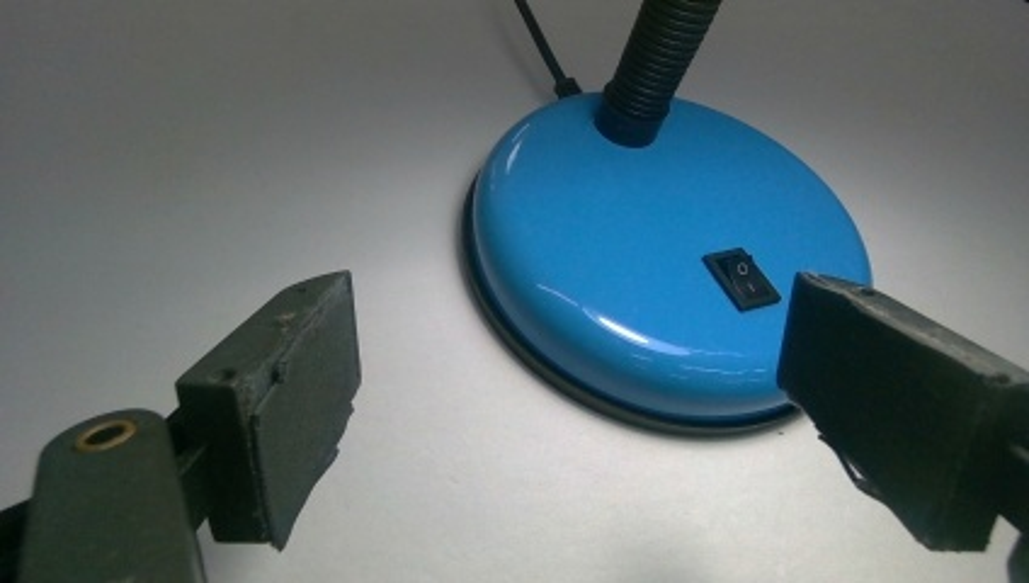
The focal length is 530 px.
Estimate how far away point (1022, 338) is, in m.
0.195
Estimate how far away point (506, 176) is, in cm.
17.1
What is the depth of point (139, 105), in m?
0.203
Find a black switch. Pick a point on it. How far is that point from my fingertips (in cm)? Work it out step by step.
Where the fingertips would meet: at (561, 301), depth ≈ 11.2 cm
Black switch: at (748, 287), depth ≈ 15.4 cm
Forward = object depth - fingertip depth = 15.4 - 11.2 = 4.2 cm
Right of the fingertips ≈ 5.8 cm
Down from the fingertips ≈ -0.3 cm
Straight-line distance = sqrt(forward^2 + right^2 + down^2) = sqrt(4.2^2 + 5.8^2 + (-0.3)^2) = 7.2 cm
